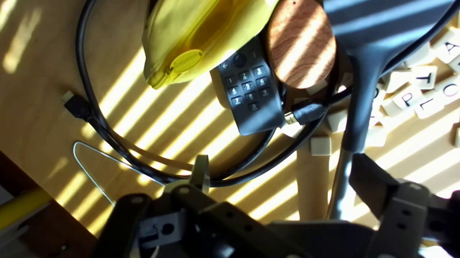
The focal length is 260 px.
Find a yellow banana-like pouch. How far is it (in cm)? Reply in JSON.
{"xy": [198, 29], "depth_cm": 19.3}
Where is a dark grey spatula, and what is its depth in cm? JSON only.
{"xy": [382, 29], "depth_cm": 19.1}
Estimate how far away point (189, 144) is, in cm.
28.6
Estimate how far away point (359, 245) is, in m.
0.086
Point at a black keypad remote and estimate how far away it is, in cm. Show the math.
Location: (249, 81)
Edges: (227, 94), (275, 79)
Span in the image = sqrt((275 - 227)^2 + (94 - 79)^2) = 50 px
True span: about 4.4 cm
Distance from the camera = focal length * true span / span in the image = 260 * 4.4 / 50 = 22.9 cm
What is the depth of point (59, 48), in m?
0.288
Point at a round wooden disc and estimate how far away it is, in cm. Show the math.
Location: (300, 38)
Edges: (267, 44), (335, 44)
Span in the image = 335 - 267 = 68 px
True span: about 5.2 cm
Distance from the camera = focal length * true span / span in the image = 260 * 5.2 / 68 = 19.9 cm
